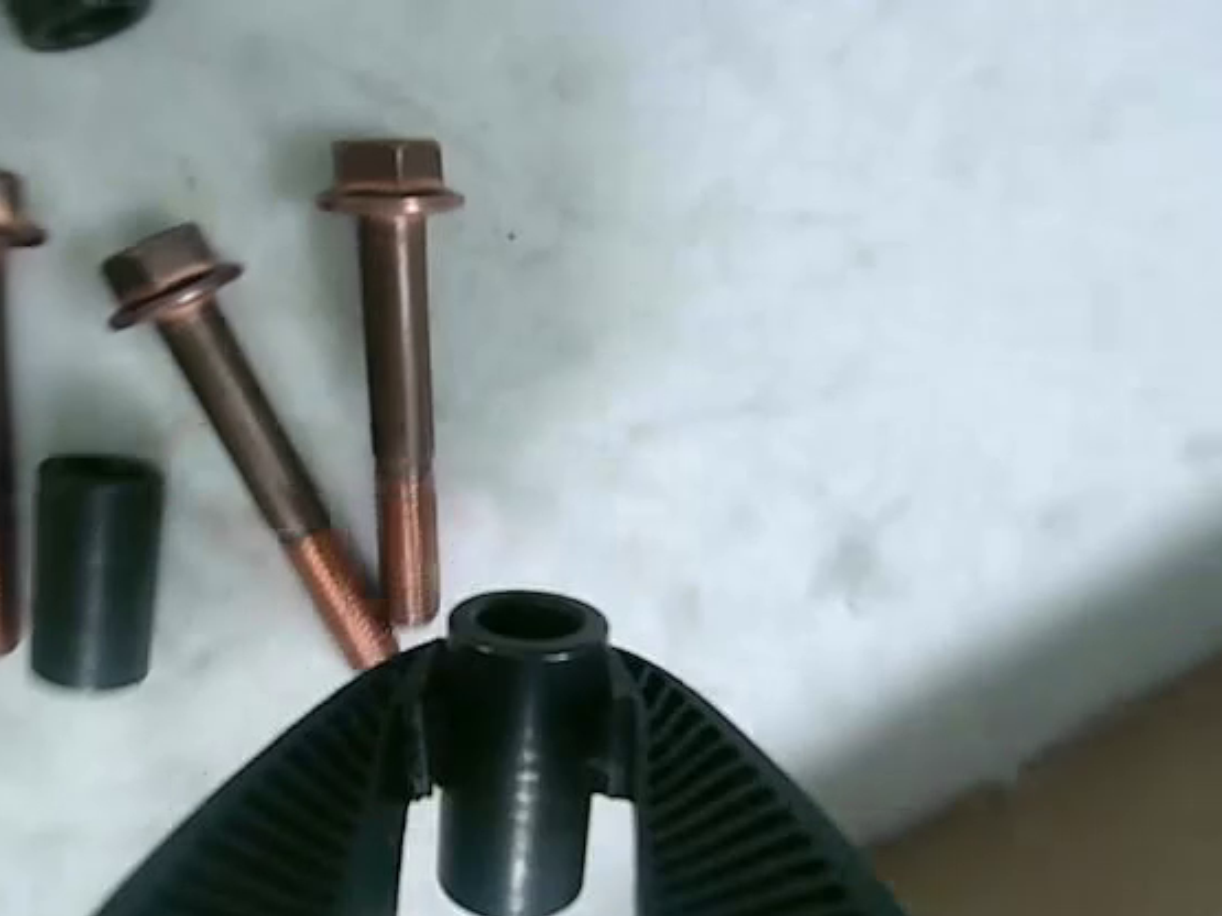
How long is the loose black sleeve near column 95, row 569 physically?
1: 0.021 m
2: 0.034 m
-> 2: 0.034 m
So how far is the loose black sleeve near column 95, row 569 from the box near column 1086, row 884?
1: 0.092 m
2: 0.152 m
-> 2: 0.152 m
